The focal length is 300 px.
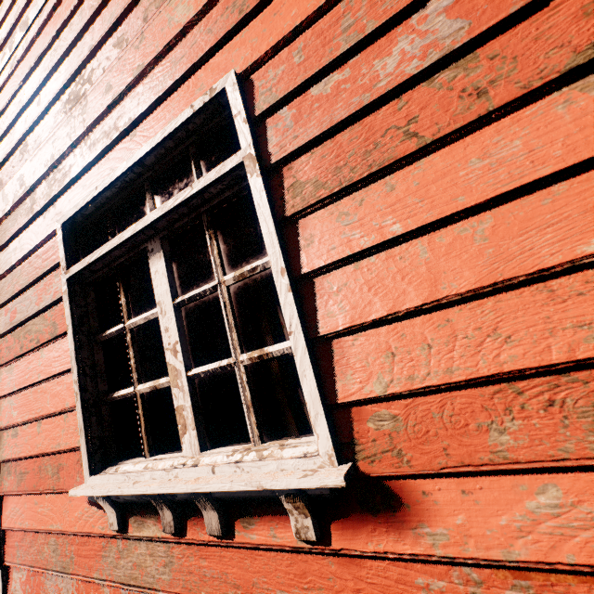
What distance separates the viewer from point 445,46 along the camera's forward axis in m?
0.83

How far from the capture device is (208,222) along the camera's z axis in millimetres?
1304

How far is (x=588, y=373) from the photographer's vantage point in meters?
0.67

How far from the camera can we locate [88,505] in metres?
1.56

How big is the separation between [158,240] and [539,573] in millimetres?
1708

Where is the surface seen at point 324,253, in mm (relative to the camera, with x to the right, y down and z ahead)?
(90, -141, 972)

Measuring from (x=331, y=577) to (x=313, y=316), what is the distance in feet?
2.67

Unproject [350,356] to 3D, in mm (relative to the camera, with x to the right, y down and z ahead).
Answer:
(166, 187, 925)

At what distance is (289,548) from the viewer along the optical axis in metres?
0.98

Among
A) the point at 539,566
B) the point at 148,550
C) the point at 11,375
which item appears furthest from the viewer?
the point at 11,375

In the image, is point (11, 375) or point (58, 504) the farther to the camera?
point (11, 375)

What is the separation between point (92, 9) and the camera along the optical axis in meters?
1.74

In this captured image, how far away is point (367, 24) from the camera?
3.07 ft

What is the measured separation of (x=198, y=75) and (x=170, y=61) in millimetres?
226

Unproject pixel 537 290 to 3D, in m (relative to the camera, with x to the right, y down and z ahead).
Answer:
(0.58, -0.02, 0.72)

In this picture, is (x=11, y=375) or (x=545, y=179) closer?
(x=545, y=179)

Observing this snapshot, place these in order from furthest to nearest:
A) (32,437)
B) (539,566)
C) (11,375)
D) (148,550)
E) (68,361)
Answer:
1. (11,375)
2. (32,437)
3. (68,361)
4. (148,550)
5. (539,566)

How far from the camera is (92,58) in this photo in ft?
5.72

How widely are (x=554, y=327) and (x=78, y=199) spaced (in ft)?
7.31

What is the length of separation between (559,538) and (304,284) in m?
0.89

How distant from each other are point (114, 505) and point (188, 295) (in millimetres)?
1041

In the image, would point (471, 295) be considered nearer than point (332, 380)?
Yes

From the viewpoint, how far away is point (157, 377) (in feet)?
10.9
